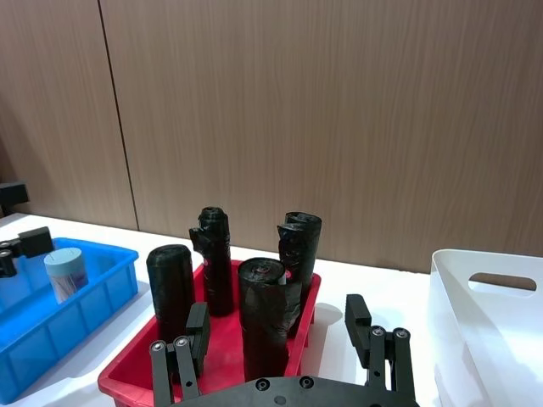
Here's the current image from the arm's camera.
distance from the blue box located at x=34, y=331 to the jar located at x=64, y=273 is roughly twelve centimetres
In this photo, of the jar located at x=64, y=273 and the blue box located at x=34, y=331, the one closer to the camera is the blue box.
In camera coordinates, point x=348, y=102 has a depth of fifty-three centimetres.
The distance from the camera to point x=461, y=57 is forty-six centimetres.
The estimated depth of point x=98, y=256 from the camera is fifty-five centimetres.
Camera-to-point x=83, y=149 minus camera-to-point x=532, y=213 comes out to twenty-three centimetres.
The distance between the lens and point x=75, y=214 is eighty-one centimetres.
